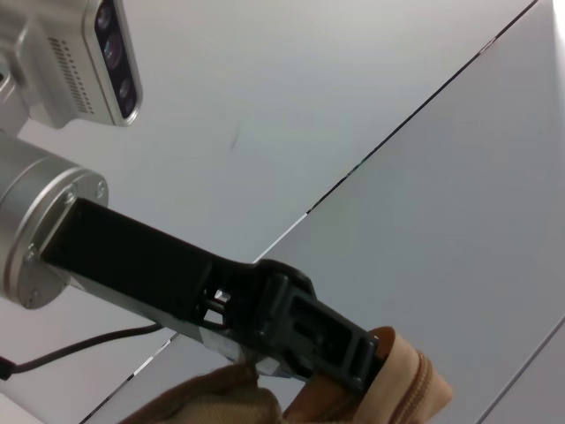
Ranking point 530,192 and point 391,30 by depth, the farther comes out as point 391,30.
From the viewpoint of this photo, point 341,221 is 76 centimetres away.
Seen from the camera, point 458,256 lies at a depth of 60 centimetres.
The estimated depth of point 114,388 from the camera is 70 centimetres.
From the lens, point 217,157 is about 74 centimetres away.
